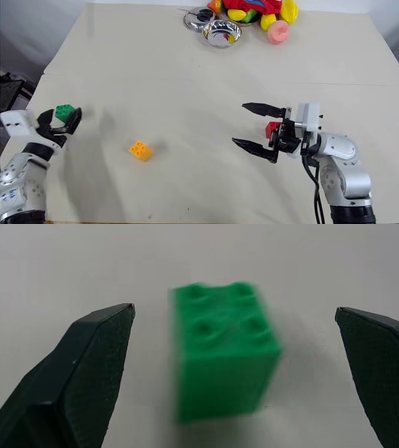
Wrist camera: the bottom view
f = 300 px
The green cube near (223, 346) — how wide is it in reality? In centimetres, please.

It's about 3.4 cm across.

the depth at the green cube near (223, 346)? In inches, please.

Estimated at 3.9 in.

